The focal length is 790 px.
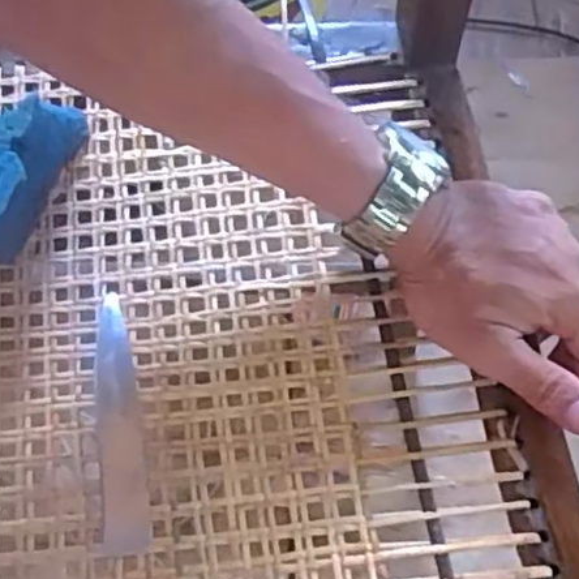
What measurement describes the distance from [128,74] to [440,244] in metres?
0.165

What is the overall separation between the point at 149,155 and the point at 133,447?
178 mm

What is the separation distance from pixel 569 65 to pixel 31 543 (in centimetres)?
93.7

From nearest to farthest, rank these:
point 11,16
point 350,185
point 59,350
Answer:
1. point 11,16
2. point 350,185
3. point 59,350

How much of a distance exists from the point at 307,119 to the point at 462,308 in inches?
4.61

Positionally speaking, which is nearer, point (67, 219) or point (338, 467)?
point (338, 467)

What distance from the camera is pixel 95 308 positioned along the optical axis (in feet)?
1.417

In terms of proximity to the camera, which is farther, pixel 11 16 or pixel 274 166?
pixel 274 166

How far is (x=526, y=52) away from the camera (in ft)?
3.529

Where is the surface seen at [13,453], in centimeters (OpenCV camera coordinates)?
(-14.1, 8.4, 39.6)

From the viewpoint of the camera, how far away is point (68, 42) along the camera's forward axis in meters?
0.349

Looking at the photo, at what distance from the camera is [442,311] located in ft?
1.292

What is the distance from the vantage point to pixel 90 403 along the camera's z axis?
1.337 ft

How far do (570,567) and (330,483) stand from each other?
0.119 meters

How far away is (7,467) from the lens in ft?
1.288

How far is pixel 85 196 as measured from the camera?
18.31 inches

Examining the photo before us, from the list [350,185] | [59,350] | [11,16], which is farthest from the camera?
[59,350]

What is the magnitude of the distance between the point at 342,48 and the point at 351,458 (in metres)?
0.269

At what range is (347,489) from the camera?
1.252ft

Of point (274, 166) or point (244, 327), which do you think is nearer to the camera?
point (274, 166)

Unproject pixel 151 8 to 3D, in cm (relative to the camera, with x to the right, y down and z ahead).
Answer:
(-5.8, -11.7, 34.4)

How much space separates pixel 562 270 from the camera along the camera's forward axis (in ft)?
1.307

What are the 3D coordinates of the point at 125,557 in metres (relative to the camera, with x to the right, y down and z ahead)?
(-0.079, 0.129, 0.370)
